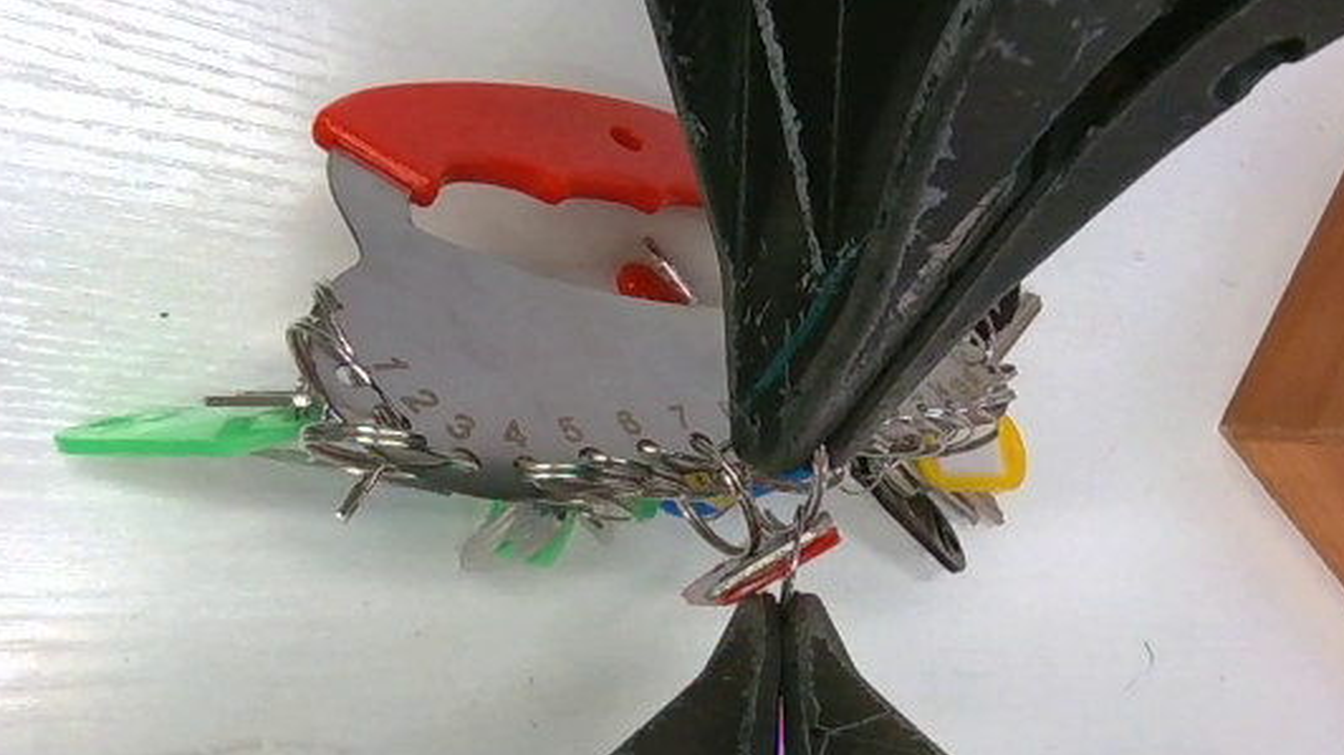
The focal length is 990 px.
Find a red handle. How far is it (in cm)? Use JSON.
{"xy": [491, 140], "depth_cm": 15.4}
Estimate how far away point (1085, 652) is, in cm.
29.7
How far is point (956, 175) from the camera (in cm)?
9.1
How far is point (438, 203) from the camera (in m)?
0.189
